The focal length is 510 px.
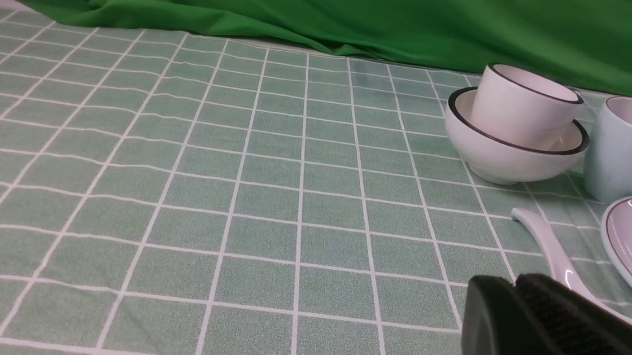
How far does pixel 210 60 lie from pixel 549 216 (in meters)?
0.369

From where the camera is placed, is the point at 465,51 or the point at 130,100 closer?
the point at 130,100

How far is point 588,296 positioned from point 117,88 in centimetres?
41.4

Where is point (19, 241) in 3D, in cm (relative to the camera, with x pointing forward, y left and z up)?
(29.9, 17.4, -3.8)

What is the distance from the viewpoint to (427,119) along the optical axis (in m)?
0.516

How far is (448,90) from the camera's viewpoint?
0.584m

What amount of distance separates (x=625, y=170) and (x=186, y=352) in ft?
1.172

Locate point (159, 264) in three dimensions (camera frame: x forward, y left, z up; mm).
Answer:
(300, 92, -52)

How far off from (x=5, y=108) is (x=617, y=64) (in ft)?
2.220

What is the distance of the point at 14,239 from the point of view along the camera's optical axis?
30.0 cm

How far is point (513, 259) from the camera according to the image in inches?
13.95

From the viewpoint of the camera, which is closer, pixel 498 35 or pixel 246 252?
pixel 246 252

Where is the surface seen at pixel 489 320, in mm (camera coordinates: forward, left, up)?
(98, -33, -28)

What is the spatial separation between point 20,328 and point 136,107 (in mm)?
241

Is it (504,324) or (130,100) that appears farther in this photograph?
(130,100)

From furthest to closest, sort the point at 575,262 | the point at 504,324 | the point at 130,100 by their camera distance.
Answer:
the point at 130,100, the point at 575,262, the point at 504,324

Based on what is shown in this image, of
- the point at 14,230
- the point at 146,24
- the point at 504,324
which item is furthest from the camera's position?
the point at 146,24

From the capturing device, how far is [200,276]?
0.297 meters

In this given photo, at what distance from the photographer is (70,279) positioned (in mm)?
282

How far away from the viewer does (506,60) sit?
640mm

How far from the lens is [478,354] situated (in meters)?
0.107

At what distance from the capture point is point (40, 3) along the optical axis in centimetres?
60.3

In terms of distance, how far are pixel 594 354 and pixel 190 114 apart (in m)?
0.410
